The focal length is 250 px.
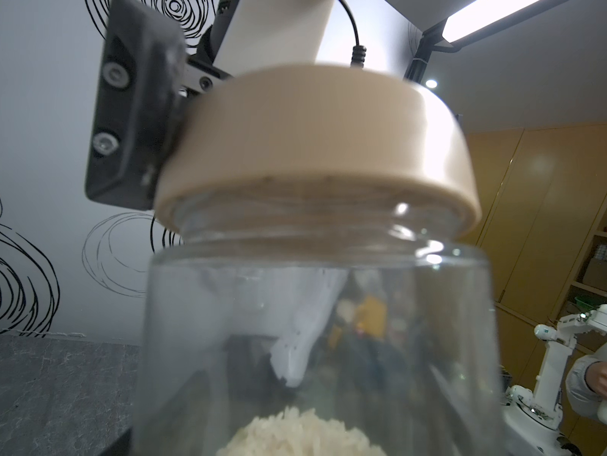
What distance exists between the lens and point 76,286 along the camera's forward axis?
581 mm

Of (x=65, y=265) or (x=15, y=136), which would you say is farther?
(x=65, y=265)

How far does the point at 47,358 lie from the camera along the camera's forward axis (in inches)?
19.40

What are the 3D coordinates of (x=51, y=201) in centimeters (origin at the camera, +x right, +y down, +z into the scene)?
(-50.5, -4.9, 53.5)

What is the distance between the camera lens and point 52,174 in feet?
1.726

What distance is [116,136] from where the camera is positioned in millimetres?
65

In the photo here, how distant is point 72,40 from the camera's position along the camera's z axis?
0.491 metres

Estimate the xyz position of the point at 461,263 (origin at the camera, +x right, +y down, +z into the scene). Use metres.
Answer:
(0.035, 0.007, 0.054)

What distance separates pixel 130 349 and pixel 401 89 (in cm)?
71.5

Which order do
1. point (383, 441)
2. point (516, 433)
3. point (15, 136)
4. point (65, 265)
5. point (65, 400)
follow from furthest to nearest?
point (516, 433), point (65, 265), point (15, 136), point (65, 400), point (383, 441)

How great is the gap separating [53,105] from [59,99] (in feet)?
0.054

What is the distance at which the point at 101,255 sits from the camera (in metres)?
0.582

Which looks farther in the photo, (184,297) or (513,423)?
(513,423)

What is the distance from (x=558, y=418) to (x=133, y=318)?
1.119 m

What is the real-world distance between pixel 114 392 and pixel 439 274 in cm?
62.3

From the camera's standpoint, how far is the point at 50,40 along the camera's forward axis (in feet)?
1.585

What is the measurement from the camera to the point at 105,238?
577 millimetres

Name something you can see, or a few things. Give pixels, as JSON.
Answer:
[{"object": "jar", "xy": [320, 315]}]
